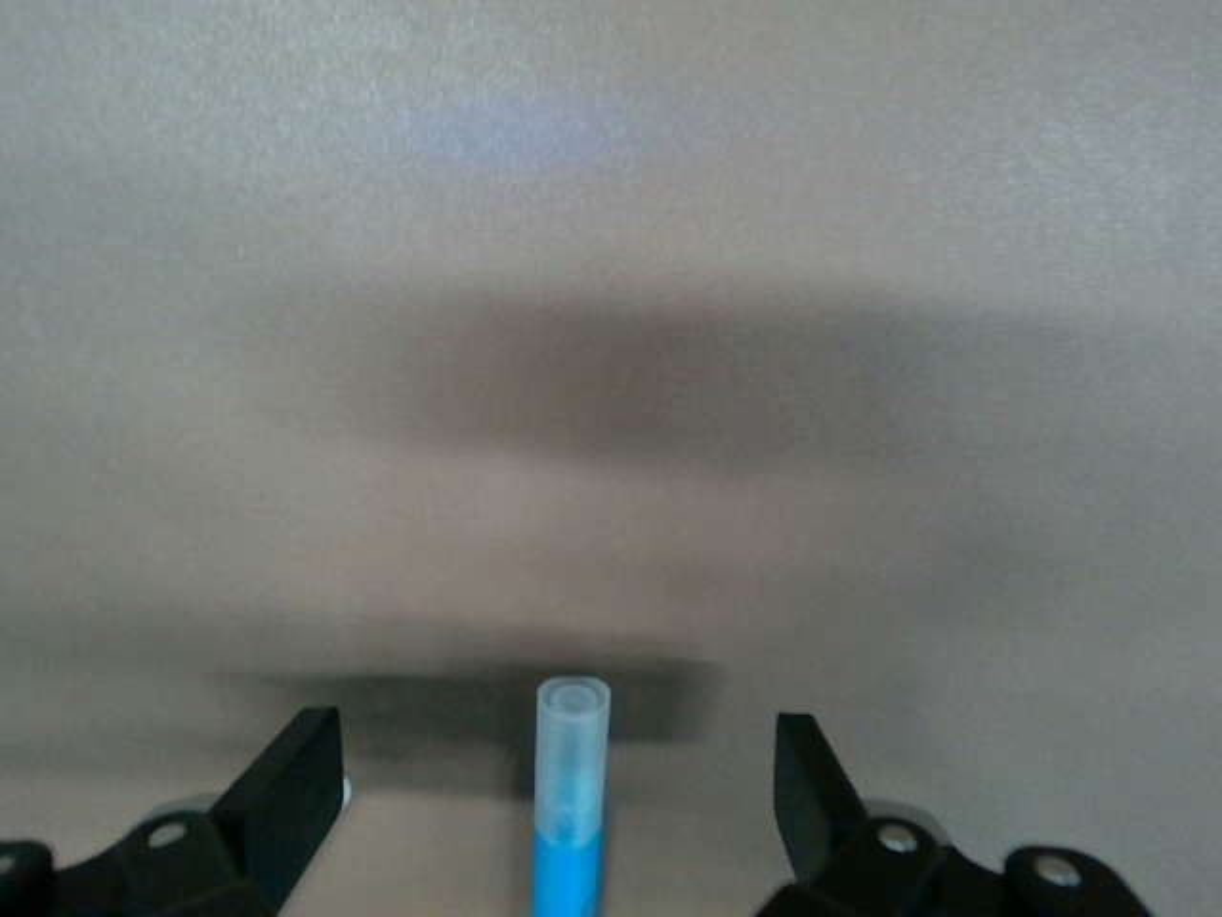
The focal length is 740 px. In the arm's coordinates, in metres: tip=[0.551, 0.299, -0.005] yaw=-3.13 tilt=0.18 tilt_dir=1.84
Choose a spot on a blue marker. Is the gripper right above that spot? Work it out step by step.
Blue marker: at (575, 705)
Spot straight below the gripper: (566, 730)
Offset right in the picture ≈ 0.003 m
Offset up in the picture ≈ 0.010 m
Picture right, in the arm's axes = (cos(yaw), sin(yaw)) = (cos(-3.13), sin(-3.13)) = (-1.000, -0.012)
Picture up, in the arm's axes = (-sin(yaw), cos(yaw)) = (0.012, -1.000)
Move = offset right · picture right + offset up · picture up = 0.003 · (-1.000, -0.012) + 0.010 · (0.012, -1.000) = (-0.003, -0.010) m
New position = tip + move = (0.551, 0.299) + (-0.003, -0.010) = (0.548, 0.289) m
Length of the move = √((-0.003)² + (-0.010)²) = 0.010 m
Lined up (within 0.02 m)? 0.010 < 0.02, so yes
